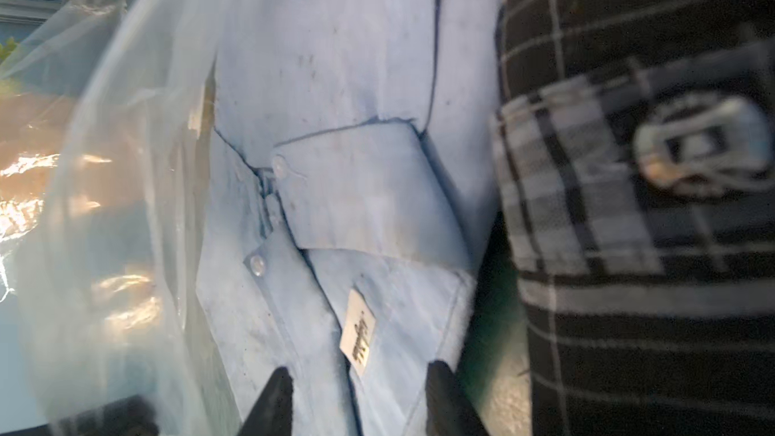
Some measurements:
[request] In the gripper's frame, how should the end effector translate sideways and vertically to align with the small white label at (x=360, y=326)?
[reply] Move the gripper 1 mm to the right and 28 mm down.
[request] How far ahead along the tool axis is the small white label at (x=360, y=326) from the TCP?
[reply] Around 50 mm to go.
